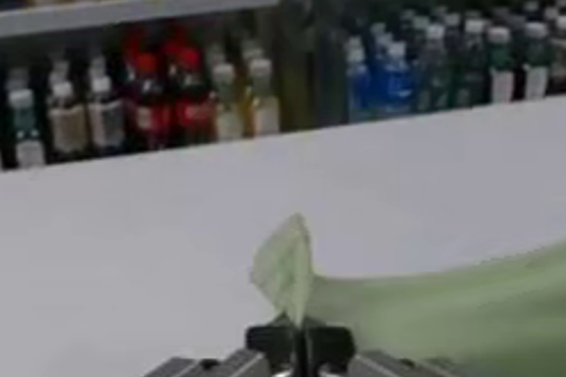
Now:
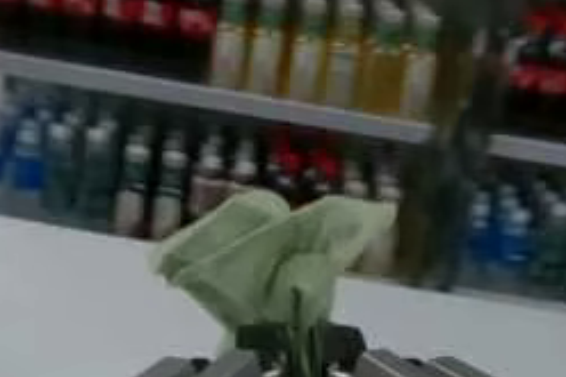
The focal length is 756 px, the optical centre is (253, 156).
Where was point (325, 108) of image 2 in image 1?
out of view
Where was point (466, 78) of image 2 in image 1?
out of view
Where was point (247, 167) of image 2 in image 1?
[103, 84]
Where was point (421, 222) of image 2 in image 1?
[298, 82]
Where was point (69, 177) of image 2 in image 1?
out of view
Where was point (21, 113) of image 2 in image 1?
out of view
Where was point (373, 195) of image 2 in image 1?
[243, 72]
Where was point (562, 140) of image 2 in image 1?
out of view
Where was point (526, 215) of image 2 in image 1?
[402, 48]
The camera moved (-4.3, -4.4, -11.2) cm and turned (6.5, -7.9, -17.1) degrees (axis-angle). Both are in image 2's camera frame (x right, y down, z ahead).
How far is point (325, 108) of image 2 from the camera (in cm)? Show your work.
Same point in image 1: out of view, so can't triangulate
Estimated depth ≈ 141.7 cm
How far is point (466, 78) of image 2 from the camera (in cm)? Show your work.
Same point in image 1: out of view, so can't triangulate
Estimated depth ≈ 131.9 cm
